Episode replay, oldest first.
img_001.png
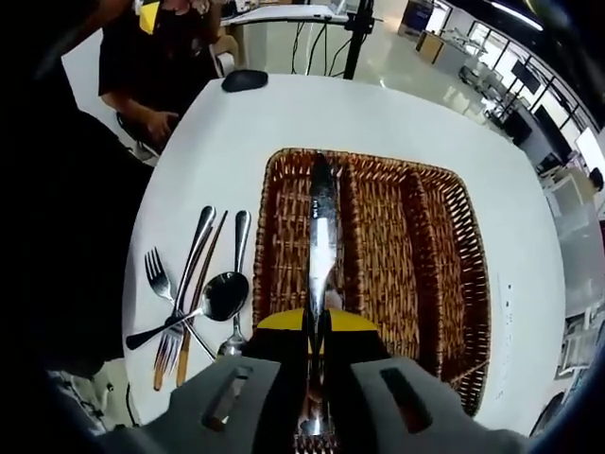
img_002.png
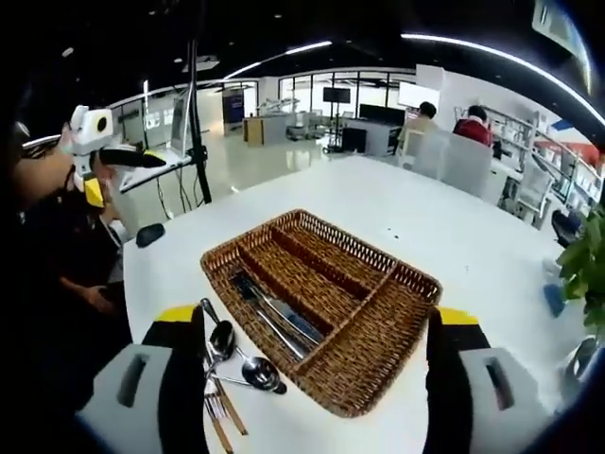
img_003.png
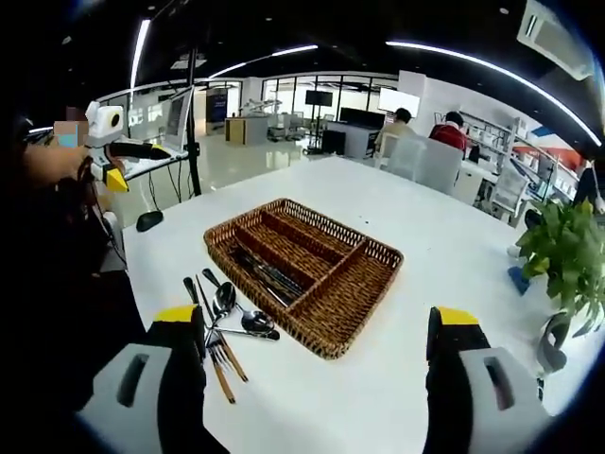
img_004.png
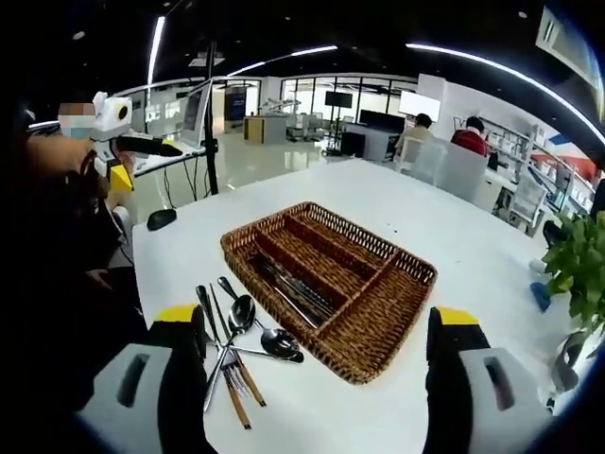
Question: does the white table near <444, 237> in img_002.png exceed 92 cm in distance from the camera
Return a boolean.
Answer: false

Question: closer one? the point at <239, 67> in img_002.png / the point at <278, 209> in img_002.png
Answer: The point at <278, 209> in img_002.png, I think.

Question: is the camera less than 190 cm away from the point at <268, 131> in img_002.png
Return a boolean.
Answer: false

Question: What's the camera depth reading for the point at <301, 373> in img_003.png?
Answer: 21.7 cm.

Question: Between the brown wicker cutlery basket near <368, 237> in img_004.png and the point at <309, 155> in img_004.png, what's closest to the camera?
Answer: Looks like the brown wicker cutlery basket near <368, 237> in img_004.png.

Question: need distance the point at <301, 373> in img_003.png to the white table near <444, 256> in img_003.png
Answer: The distance is about 47.0 cm.

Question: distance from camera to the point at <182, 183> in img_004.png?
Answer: The point at <182, 183> in img_004.png sits about 268.5 cm away.

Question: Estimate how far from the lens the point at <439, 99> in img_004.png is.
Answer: 361.8 cm from the camera.

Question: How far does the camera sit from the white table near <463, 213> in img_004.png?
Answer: I'd estimate 68.4 cm.

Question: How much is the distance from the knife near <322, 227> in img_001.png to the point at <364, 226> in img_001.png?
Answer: Close to 10.3 cm.

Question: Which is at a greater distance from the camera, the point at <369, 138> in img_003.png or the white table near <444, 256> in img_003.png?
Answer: The point at <369, 138> in img_003.png is the farther one.

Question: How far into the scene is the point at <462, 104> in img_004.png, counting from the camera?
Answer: It's about 330.3 cm away.

